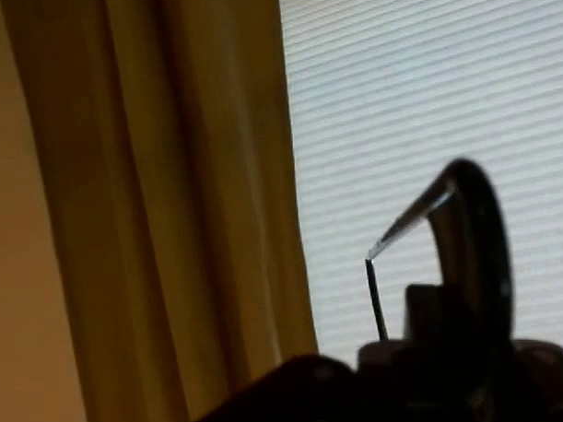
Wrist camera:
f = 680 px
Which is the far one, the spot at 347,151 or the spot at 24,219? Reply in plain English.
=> Of the spot at 347,151 and the spot at 24,219, the more distant from the viewpoint is the spot at 24,219.
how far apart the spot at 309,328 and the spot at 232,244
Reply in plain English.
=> Measured point to point, the spot at 309,328 and the spot at 232,244 are 19.4 cm apart.
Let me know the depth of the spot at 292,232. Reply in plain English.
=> The picture puts the spot at 292,232 at a depth of 113.6 cm.
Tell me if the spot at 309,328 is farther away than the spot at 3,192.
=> No
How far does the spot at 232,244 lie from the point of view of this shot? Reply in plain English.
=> In this image, the depth of the spot at 232,244 is roughly 110.0 cm.
